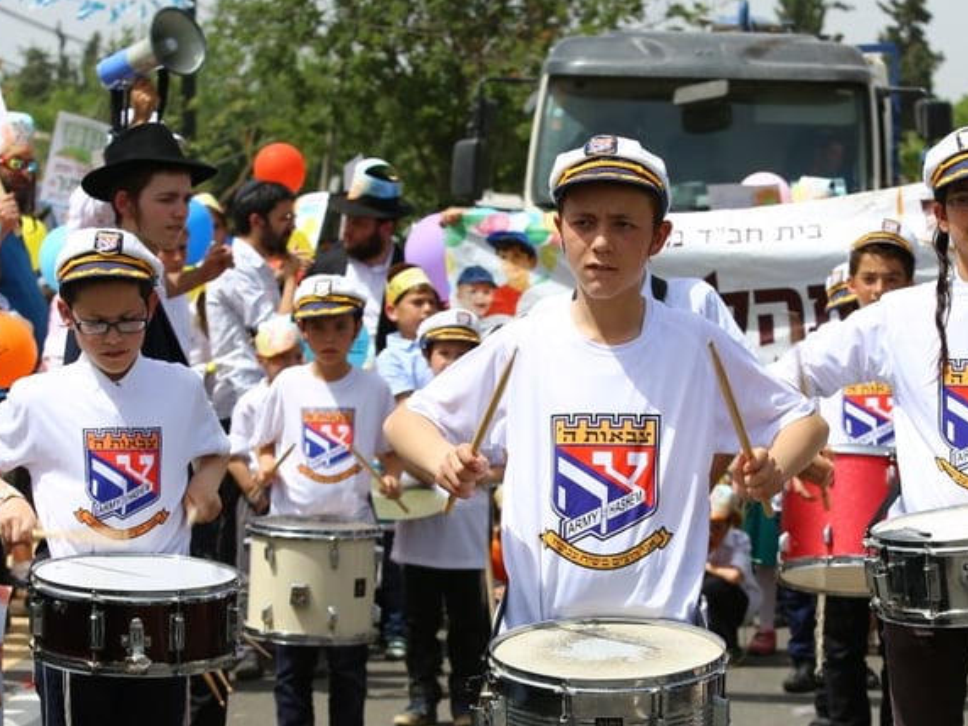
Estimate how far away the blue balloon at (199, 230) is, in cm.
1408.2
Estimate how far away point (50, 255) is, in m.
10.566
